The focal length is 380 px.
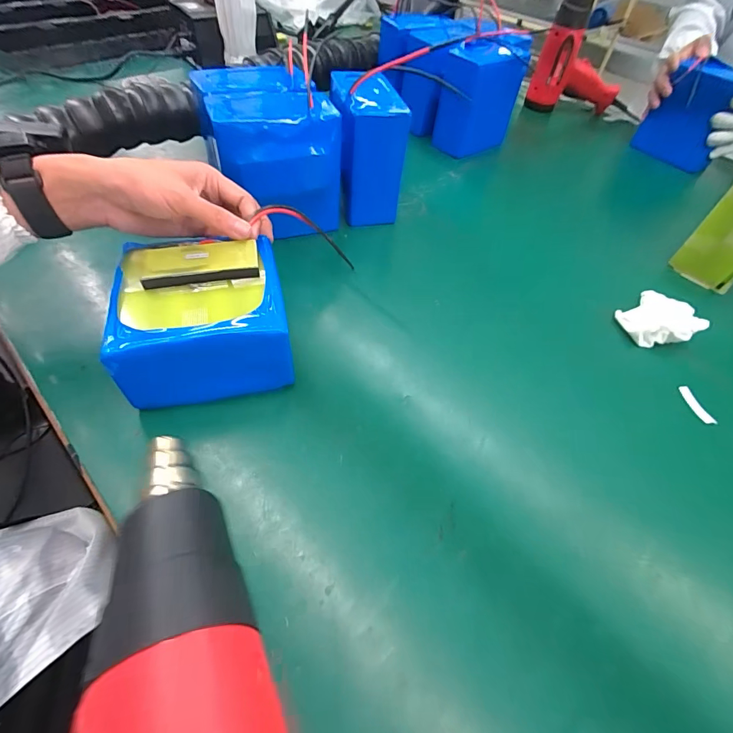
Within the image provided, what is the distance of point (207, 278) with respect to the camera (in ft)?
1.112

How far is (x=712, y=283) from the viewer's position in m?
0.525

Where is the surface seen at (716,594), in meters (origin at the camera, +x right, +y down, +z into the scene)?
(0.376, 0.245, 0.413)

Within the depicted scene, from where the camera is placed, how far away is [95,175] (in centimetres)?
31.9

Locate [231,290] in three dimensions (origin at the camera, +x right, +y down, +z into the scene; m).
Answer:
(-0.120, -0.068, 0.341)

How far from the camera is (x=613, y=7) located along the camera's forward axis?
1.957 meters

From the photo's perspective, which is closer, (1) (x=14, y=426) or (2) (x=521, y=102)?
(1) (x=14, y=426)

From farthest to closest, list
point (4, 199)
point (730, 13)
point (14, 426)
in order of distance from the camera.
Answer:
point (730, 13)
point (14, 426)
point (4, 199)

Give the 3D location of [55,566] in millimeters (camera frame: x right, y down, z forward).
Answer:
(-296, 191, 366)

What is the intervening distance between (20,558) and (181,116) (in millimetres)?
589

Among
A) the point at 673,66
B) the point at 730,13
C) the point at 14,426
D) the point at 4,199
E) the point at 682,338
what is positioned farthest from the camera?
the point at 730,13

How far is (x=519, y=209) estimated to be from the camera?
610 mm

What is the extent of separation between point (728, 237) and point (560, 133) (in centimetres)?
54.4

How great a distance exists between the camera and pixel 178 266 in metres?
0.334

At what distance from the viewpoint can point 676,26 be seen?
0.818 meters

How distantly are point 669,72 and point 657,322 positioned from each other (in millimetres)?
610

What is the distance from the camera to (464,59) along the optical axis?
628mm

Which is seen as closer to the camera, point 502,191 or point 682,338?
point 682,338

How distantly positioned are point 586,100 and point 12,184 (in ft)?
3.474

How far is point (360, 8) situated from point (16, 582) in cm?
148.3

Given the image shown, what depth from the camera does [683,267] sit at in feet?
1.779

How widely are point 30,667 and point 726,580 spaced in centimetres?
66.8

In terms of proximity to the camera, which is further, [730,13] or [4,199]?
[730,13]
